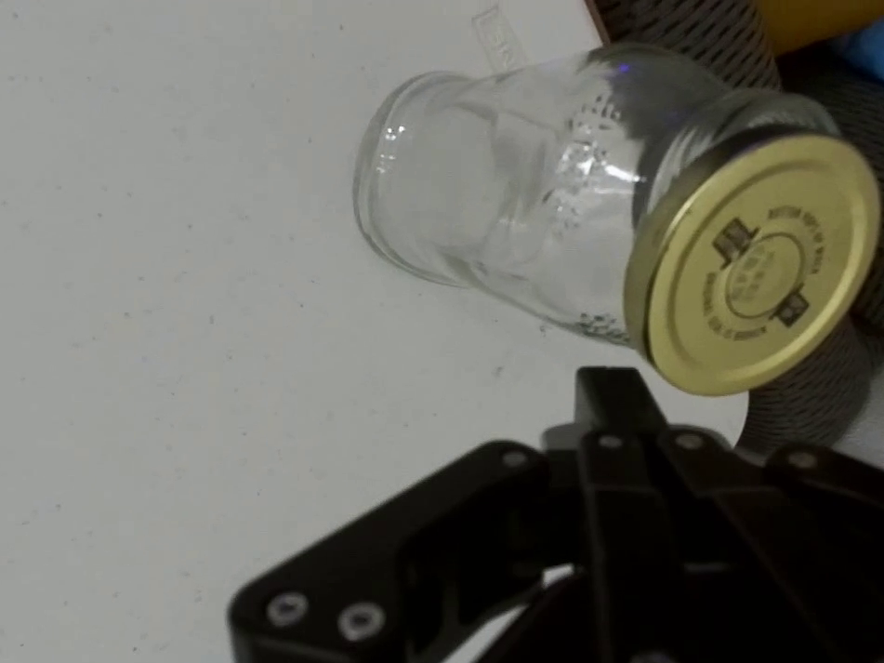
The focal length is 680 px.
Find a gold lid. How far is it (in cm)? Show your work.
Position in the image: (752, 263)
Edges: (659, 371), (848, 142)
Size in pixels = √((848 − 659)² + (371 − 142)²) = 297 px
True size ≈ 6.6 cm
Distance from the camera = focal length × true size ÷ size in pixels = 680 × 6.6 ÷ 297 = 15.1 cm
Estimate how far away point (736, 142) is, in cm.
14.7
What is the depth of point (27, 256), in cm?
22.6
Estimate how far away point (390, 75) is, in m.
0.279
